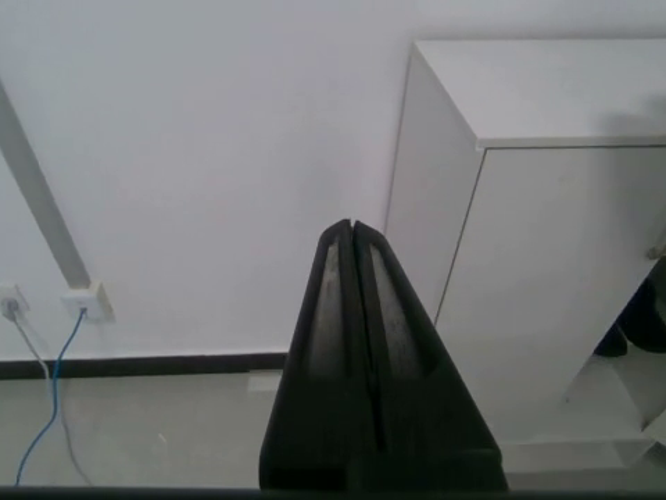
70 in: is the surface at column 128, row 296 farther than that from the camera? no
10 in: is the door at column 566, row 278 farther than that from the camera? yes
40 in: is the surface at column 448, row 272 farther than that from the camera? no
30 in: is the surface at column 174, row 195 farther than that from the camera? no
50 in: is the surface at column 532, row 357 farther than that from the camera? no
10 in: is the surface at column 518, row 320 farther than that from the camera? yes
